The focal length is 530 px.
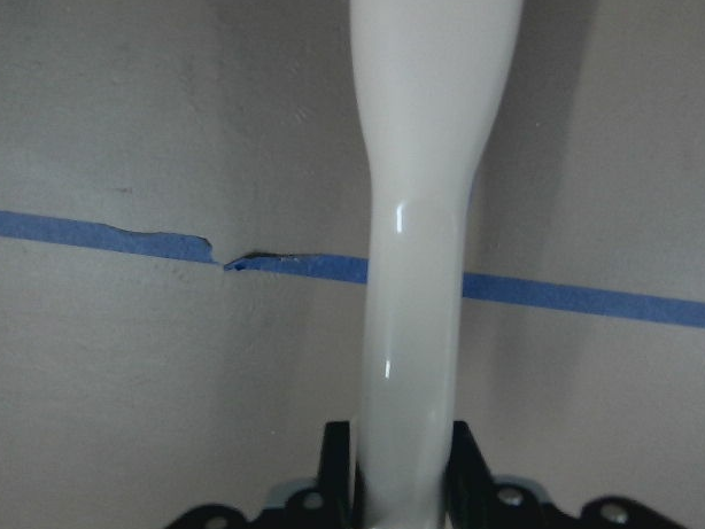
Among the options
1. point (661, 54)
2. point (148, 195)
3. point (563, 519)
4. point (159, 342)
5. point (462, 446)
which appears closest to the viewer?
point (563, 519)

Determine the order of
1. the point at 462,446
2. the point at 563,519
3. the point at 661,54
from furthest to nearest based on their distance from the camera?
1. the point at 661,54
2. the point at 462,446
3. the point at 563,519

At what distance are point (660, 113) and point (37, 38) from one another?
0.656 feet

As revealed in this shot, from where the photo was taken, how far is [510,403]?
20.8 centimetres

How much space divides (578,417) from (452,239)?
126 mm

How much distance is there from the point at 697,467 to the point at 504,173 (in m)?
0.149

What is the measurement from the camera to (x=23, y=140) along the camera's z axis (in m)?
0.182

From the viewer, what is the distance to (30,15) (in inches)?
6.59

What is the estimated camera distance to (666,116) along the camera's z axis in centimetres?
16.8

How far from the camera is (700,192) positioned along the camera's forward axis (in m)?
0.176

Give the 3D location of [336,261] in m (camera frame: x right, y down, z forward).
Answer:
(-0.006, -0.001, 0.191)

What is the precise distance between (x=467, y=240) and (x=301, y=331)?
7.0 centimetres

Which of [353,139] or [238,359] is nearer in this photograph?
[353,139]

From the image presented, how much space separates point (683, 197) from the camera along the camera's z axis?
0.580 ft

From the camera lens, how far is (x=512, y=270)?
0.189 metres

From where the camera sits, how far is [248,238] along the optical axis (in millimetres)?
190

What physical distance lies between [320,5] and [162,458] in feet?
0.619

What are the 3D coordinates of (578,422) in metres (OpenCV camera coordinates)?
(0.089, 0.063, 0.210)

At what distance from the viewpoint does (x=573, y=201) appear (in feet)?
0.587

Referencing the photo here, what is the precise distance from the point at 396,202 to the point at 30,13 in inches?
5.38

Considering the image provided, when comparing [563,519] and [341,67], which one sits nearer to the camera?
[563,519]

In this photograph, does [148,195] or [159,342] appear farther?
[159,342]

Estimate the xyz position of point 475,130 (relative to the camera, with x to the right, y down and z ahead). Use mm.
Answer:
(28, -31, 122)
